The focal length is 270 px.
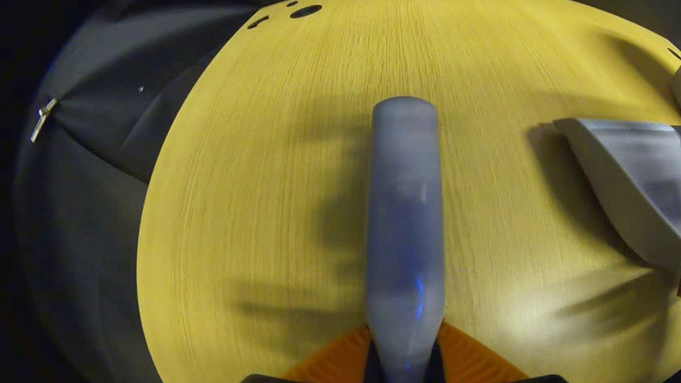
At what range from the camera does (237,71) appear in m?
0.289

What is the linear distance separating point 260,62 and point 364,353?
342 mm

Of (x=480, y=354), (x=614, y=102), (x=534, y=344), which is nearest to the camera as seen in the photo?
(x=480, y=354)

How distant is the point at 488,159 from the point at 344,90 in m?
0.143

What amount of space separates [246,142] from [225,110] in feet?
0.236

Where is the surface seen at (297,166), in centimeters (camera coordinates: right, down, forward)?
(-3.4, -2.2, 20.3)

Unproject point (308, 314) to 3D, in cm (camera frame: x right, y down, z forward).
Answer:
(-2.6, 9.1, 15.7)

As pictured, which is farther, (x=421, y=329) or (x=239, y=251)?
(x=239, y=251)

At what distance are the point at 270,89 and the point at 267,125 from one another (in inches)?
2.25

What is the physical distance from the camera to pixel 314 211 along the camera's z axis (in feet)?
0.604

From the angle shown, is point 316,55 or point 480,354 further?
point 316,55

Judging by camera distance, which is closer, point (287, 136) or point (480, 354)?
point (480, 354)

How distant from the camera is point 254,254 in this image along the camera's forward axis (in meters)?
0.184

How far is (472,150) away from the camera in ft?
0.571

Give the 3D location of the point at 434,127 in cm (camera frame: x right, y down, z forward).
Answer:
(4.8, -3.9, 12.9)

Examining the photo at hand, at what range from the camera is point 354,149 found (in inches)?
7.73

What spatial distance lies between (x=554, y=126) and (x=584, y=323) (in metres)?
0.187

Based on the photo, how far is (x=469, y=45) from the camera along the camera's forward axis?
22.3 cm

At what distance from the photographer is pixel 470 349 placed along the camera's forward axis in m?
0.084

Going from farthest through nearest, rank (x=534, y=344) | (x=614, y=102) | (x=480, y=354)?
(x=614, y=102)
(x=534, y=344)
(x=480, y=354)

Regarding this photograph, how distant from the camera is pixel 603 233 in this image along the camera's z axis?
120 millimetres

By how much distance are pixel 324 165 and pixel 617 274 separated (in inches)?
9.94

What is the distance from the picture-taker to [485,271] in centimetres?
13.9
